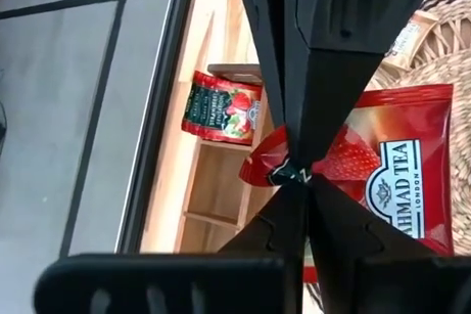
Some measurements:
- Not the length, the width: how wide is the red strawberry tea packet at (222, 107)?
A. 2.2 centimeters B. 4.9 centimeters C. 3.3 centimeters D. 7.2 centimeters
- D
